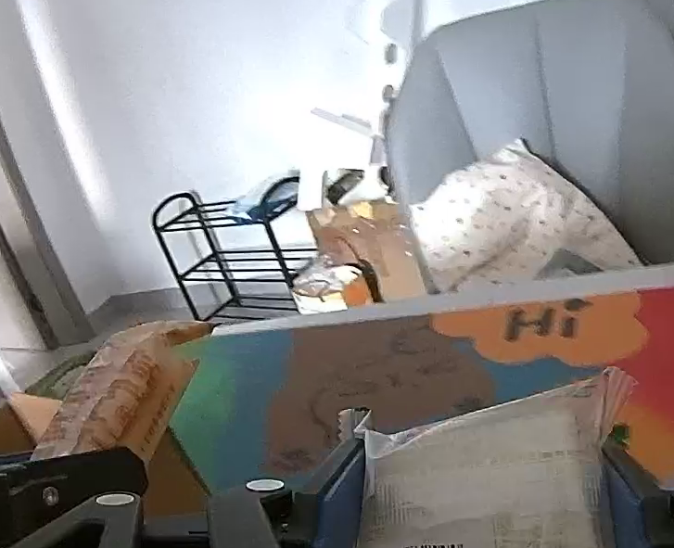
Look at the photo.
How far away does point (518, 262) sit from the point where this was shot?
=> 0.94 meters
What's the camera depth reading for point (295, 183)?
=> 2.09 meters
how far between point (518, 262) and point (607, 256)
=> 0.12 meters
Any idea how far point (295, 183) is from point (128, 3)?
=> 0.98 meters
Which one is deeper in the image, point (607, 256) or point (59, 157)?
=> Point (59, 157)
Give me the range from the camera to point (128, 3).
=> 2.31 meters
